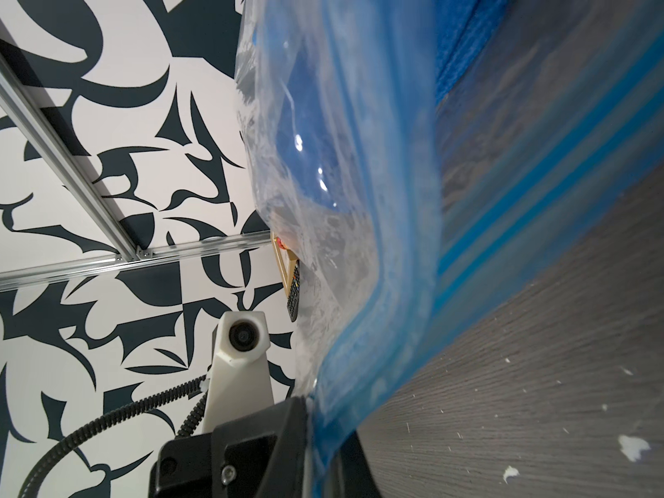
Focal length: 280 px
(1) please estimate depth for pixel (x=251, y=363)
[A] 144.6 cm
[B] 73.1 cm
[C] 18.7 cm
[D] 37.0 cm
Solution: [C]
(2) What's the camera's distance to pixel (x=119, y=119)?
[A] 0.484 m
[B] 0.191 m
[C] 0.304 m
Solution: [A]
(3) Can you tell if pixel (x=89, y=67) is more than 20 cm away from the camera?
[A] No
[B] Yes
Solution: [B]
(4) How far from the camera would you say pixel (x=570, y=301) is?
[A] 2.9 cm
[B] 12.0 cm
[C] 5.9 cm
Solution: [B]
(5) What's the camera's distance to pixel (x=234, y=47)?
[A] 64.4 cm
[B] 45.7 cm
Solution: [B]
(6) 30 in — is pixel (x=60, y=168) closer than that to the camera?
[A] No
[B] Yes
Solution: [B]
